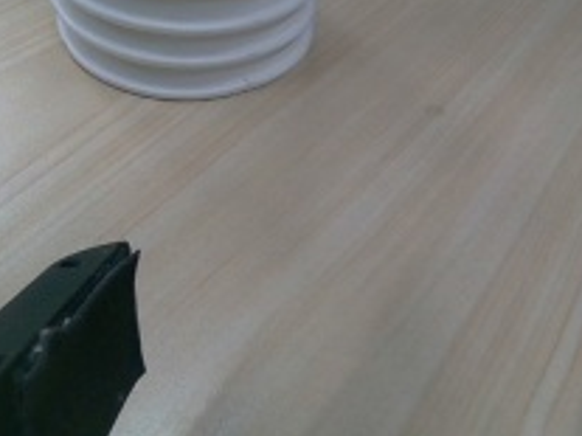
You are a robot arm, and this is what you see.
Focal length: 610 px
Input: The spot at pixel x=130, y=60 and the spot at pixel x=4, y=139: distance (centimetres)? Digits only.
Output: 4.2
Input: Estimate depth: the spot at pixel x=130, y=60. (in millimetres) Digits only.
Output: 181
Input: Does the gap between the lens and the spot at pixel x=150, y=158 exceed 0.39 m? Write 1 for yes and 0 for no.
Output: 0
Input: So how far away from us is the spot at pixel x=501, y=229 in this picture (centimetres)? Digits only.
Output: 17.2
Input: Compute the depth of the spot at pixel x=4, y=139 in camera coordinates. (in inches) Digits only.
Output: 6.9
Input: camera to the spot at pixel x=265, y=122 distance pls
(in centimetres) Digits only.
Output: 19.1
